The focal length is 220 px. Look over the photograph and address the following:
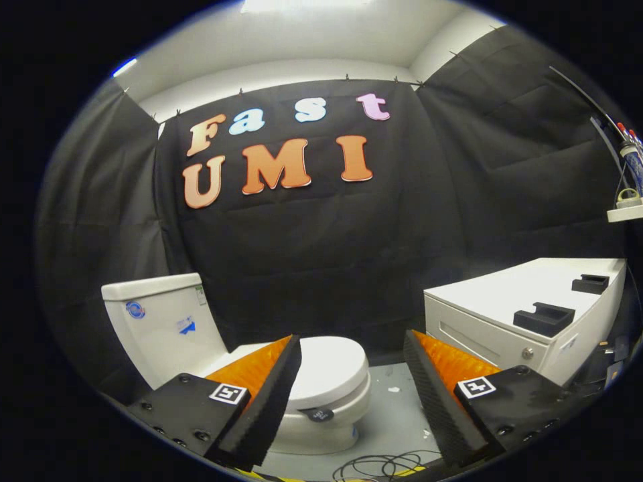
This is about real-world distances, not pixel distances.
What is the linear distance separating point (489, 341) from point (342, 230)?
1.063 meters

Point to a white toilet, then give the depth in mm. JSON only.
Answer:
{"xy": [325, 402], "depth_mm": 307}

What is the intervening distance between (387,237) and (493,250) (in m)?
0.700

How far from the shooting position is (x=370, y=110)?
4.098 ft

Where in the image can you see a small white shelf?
(636,211)

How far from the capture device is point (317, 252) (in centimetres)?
125.9

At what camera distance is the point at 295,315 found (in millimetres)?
1265

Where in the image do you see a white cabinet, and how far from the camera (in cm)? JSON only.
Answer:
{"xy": [519, 321], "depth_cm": 17.1}

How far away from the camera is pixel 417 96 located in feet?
4.011

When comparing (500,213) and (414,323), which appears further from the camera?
(414,323)

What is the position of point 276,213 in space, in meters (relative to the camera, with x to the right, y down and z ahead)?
(-0.276, -0.191, 1.279)

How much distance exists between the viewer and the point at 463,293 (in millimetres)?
418

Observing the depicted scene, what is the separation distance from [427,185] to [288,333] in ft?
4.669

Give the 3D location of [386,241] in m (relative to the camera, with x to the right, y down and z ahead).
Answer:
(0.379, 0.002, 1.235)

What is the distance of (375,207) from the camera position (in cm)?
124.0

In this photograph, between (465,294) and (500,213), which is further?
(500,213)

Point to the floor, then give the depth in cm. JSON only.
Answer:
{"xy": [395, 402], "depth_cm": 67.4}

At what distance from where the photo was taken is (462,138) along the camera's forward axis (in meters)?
1.054

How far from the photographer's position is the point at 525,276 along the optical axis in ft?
1.247

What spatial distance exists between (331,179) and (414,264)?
0.783 m
